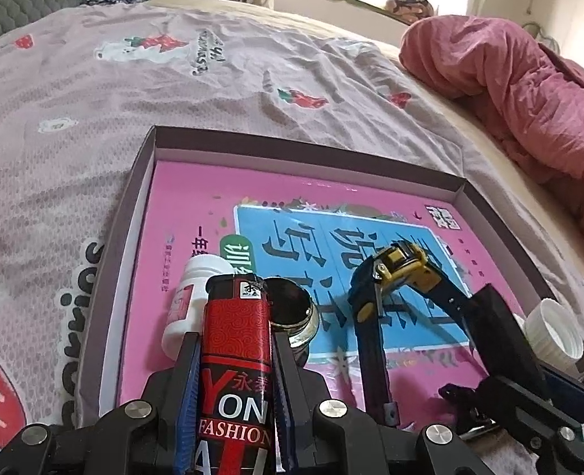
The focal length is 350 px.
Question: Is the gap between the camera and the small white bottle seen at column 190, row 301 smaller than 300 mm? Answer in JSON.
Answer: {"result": true}

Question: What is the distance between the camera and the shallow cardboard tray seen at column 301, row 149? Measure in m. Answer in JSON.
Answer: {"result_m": 0.275}

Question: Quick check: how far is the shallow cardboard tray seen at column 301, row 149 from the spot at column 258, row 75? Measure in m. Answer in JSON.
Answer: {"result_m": 0.259}

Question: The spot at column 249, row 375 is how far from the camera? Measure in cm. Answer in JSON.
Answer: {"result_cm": 10.0}

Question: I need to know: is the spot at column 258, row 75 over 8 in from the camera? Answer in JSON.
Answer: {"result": true}

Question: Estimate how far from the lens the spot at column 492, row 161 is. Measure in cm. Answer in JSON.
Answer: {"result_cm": 59.9}

